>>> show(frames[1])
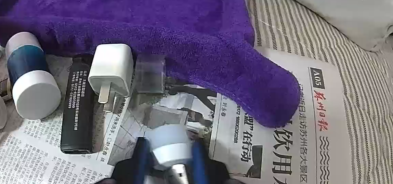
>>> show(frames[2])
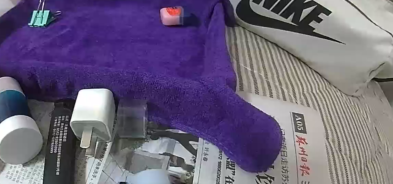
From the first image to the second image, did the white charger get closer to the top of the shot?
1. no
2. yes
1
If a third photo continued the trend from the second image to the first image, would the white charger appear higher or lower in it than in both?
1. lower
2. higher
2
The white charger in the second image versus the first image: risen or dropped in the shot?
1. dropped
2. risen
1
